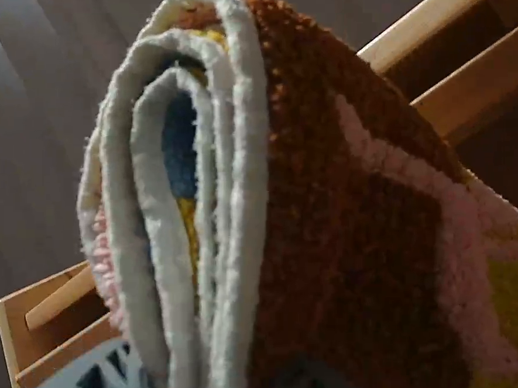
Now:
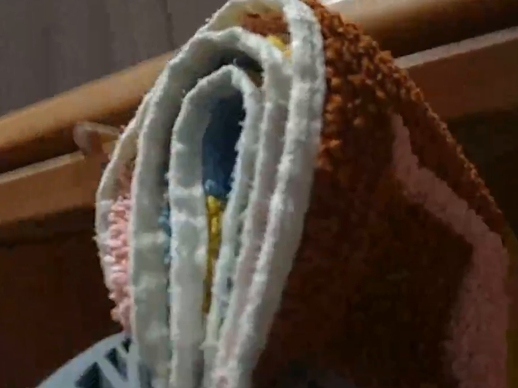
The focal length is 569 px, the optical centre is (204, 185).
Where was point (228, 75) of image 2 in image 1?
moved
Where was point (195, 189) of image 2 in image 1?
moved
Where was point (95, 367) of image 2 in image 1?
on the gripper
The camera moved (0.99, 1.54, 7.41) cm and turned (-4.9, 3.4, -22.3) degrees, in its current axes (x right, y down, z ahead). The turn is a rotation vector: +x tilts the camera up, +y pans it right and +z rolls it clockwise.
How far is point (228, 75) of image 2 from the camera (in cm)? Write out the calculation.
Match in image 1: it moved, so can't triangulate
Estimated depth ≈ 10.3 cm
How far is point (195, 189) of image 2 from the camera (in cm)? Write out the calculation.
Match in image 1: it moved, so can't triangulate
Estimated depth ≈ 10.4 cm
